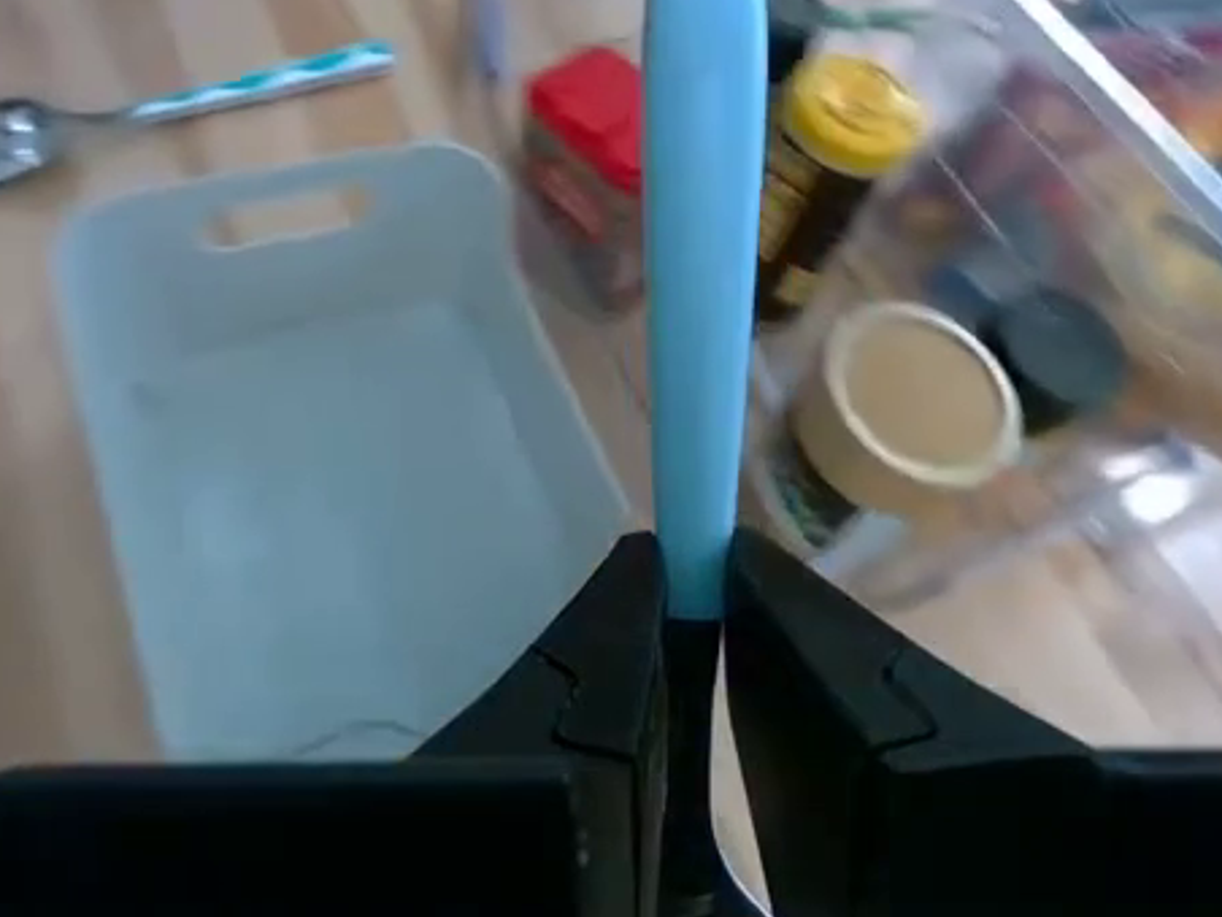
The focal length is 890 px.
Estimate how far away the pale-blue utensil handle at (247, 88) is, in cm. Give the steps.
True size ≈ 12.1 cm
Edges: (129, 118), (391, 53)
Size in the image = √((391 − 129)² + (118 − 53)²) = 270 px
Distance = focal length × true size / size in the image = 890 × 12.1 / 270 = 39.9 cm
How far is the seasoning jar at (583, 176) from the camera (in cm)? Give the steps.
True size ≈ 8.9 cm
Edges: (581, 53), (585, 282)
Size in the image = √((585 − 581)² + (282 − 53)²) = 229 px
Distance = focal length × true size / size in the image = 890 × 8.9 / 229 = 34.6 cm
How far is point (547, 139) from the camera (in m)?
0.332
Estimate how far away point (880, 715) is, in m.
0.066
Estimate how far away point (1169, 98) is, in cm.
36.3
